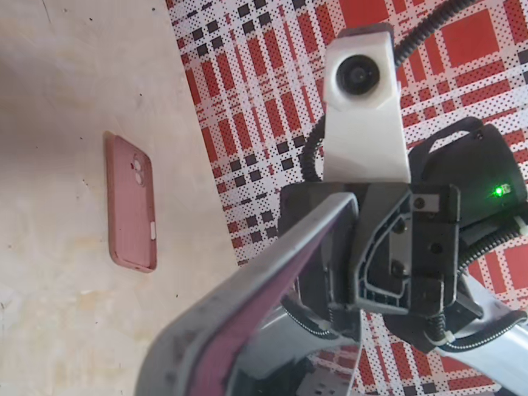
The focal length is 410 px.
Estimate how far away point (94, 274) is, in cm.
40.5
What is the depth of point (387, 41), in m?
0.205
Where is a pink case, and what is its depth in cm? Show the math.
Pixel: (131, 206)
Endpoints: (128, 141), (134, 268)
Span in pixels = √((134 − 128)² + (268 − 141)²) = 127 px
True span ≈ 15.4 cm
Depth = focal length × true span ÷ span in pixels = 410 × 15.4 ÷ 127 = 49.7 cm
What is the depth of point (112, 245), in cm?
43.9
